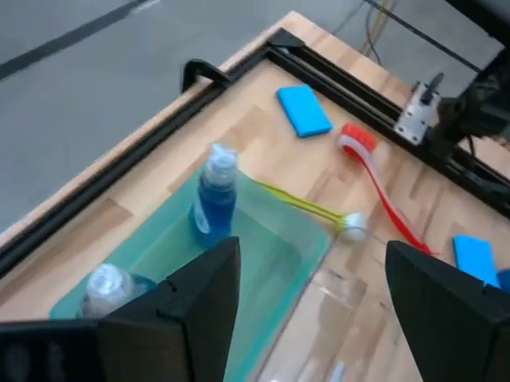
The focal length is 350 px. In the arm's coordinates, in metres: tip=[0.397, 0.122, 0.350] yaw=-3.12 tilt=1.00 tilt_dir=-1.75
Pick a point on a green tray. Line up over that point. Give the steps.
Green tray: at (285, 240)
Going straight down, the gripper lands: below the picture
Error right in the picture ≈ 0.084 m
Error up in the picture ≈ 0.182 m
Picture right, in the arm's axes = (cos(yaw), sin(yaw)) = (cos(-3.12), sin(-3.12)) = (-1.000, -0.022)
Picture up, in the arm's axes = (-sin(yaw), cos(yaw)) = (0.022, -1.000)
Move = error right × picture right + error up × picture up = 0.084 × (-1.000, -0.022) + 0.182 × (0.022, -1.000) = (-0.080, -0.184) m
New position = tip + move = (0.397, 0.122) + (-0.080, -0.184) = (0.317, -0.062) m
Distance to move = √((-0.080)² + (-0.184)²) = 0.201 m
Lined up before moving (within 0.02 m)? 0.201 ≥ 0.02, so no
